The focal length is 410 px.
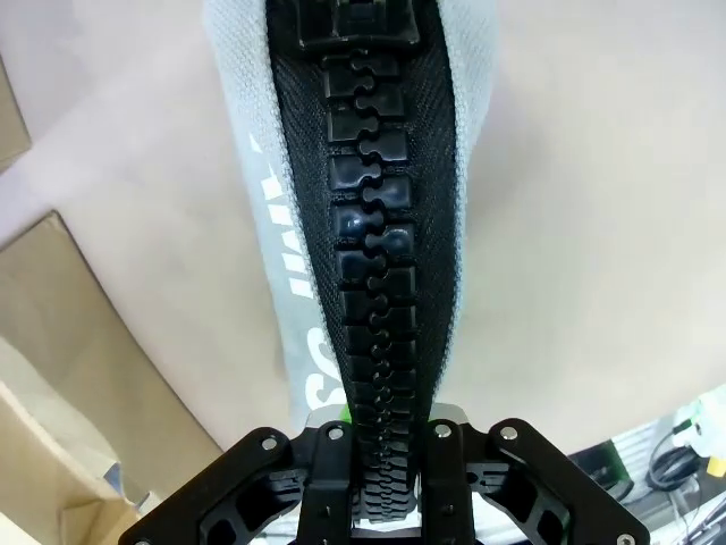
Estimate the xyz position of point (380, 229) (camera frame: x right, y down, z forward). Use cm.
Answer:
(0.3, -0.8, 6.8)

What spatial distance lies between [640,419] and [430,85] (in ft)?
1.034

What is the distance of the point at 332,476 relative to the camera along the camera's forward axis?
0.088 metres

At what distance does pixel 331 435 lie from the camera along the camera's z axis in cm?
10.3

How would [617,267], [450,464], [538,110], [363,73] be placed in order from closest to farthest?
1. [363,73]
2. [450,464]
3. [538,110]
4. [617,267]

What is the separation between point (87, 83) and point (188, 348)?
14.4 centimetres

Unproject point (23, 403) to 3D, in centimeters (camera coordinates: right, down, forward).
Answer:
(-14.2, 5.1, 12.5)

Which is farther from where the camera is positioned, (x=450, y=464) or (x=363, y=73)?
(x=450, y=464)

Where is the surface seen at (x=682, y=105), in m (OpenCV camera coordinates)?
(0.156, -0.086, 0.145)

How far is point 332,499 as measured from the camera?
0.269ft

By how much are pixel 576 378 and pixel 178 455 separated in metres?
0.242

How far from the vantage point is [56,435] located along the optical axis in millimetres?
137

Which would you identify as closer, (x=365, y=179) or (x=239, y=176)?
(x=365, y=179)

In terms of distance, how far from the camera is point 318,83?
0.203 ft

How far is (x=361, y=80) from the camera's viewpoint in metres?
0.061

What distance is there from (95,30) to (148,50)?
3.0 centimetres

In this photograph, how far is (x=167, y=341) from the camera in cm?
20.7

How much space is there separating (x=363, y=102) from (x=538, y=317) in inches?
6.97

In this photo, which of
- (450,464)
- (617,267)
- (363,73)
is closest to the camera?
(363,73)

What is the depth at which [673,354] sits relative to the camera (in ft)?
0.737

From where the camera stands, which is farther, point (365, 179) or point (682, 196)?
point (682, 196)

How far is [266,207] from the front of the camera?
0.556ft

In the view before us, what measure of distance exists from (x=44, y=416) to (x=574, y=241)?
0.256 metres
